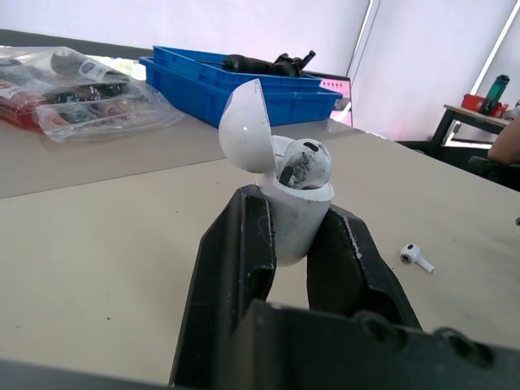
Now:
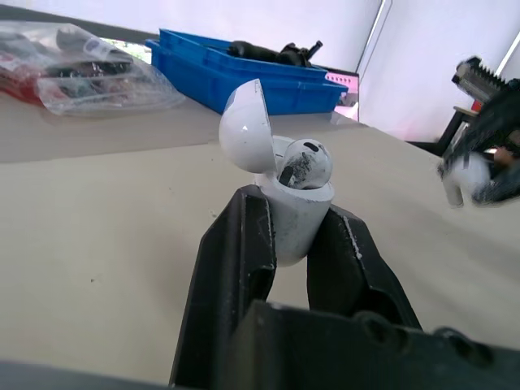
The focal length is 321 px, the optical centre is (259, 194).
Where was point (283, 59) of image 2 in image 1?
[277, 70]
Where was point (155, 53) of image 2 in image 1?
[150, 70]
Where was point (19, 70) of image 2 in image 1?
[17, 97]
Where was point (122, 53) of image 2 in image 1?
[118, 74]
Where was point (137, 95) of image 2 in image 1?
[136, 116]
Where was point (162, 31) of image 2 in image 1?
[156, 48]
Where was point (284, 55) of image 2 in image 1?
[278, 66]
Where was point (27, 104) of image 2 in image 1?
[25, 131]
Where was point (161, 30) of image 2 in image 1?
[154, 47]
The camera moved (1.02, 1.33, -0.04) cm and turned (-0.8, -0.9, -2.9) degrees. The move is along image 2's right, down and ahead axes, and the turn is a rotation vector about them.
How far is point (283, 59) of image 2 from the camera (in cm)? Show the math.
In image 1: (277, 70)
Lens distortion: small
Without the rotation = (277, 70) rotated by (0.8, 0.9, 2.9) degrees = (289, 66)
Shift in y = 66 - 59 = 7 px, too small to triangulate
Depth ≈ 59.0 cm
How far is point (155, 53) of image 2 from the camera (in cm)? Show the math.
In image 1: (150, 70)
Lens distortion: small
Without the rotation = (150, 70) rotated by (0.8, 0.9, 2.9) degrees = (162, 60)
Shift in x = 162 - 155 = 7 px, too small to triangulate
Depth ≈ 54.3 cm
